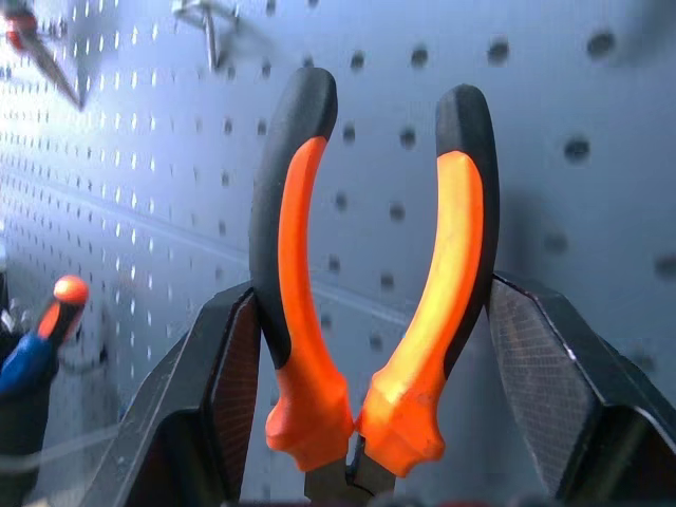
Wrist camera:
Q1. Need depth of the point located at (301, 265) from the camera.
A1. Estimated at 8.5 cm.

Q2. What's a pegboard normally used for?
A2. It's for hanging tools and other items on hooks so they're easy to reach.

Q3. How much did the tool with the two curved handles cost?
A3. Can't tell from the photo.

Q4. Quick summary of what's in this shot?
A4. A plier-like hand tool with orange and black handles is between two dark gripper fingers, in front of a grey pegboard with a few other items around it.

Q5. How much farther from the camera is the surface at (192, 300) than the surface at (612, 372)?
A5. About 16.4 cm.

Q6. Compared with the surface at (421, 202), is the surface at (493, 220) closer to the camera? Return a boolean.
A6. True

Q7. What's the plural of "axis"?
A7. Axes.

